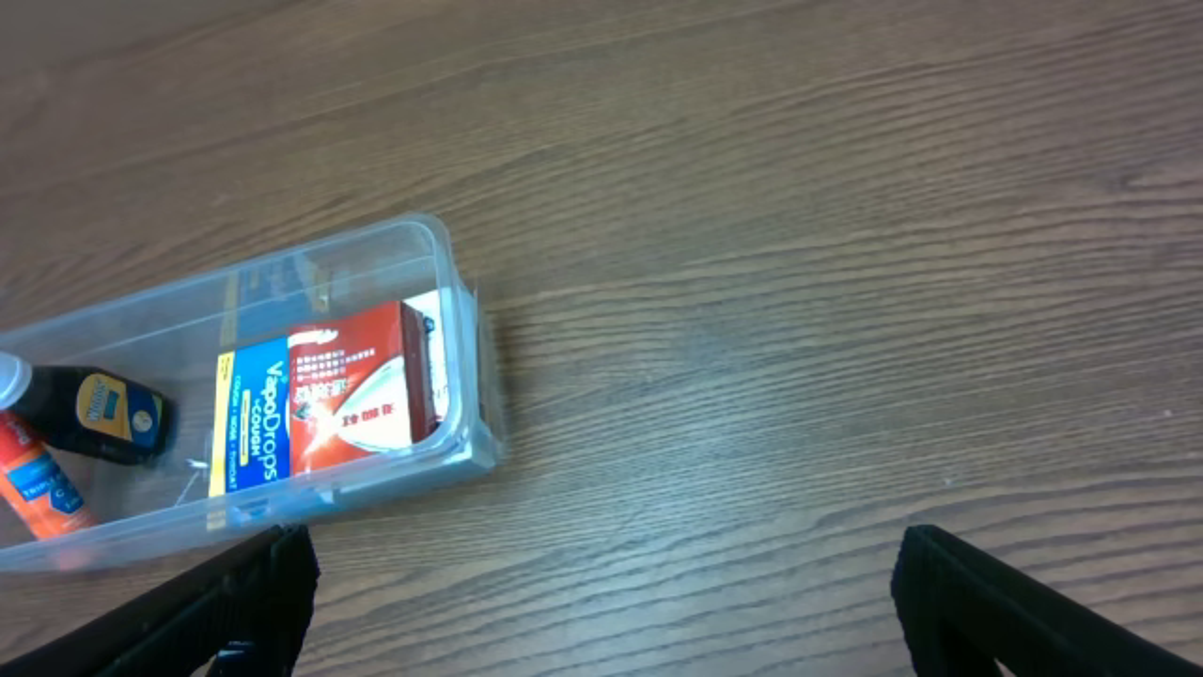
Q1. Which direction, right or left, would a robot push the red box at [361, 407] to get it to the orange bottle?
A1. left

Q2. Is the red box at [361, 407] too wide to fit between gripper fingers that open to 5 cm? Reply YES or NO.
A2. YES

